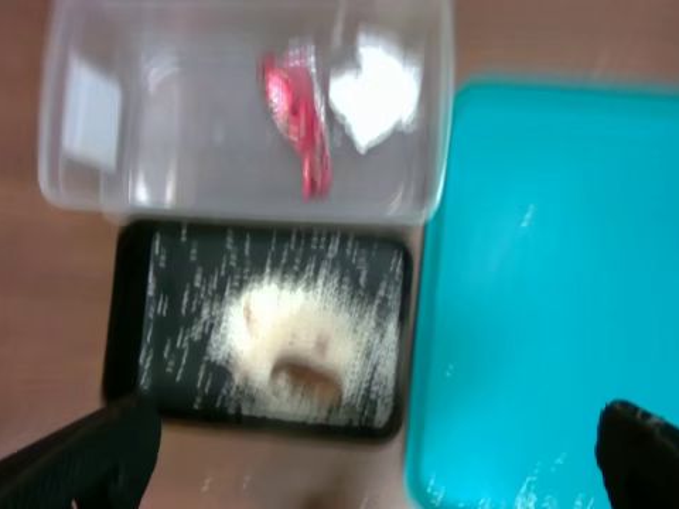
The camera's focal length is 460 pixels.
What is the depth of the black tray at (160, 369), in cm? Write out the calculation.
Actual size ≈ 18.7 cm
Edges: (250, 427), (270, 230)
Size in the image = √((270 − 250)² + (427 − 230)²) = 198 px
Distance = focal length × actual size ÷ size in the image = 460 × 18.7 ÷ 198 = 43.4 cm
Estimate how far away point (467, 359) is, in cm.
42.5
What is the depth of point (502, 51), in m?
0.444
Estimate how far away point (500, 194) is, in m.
0.432
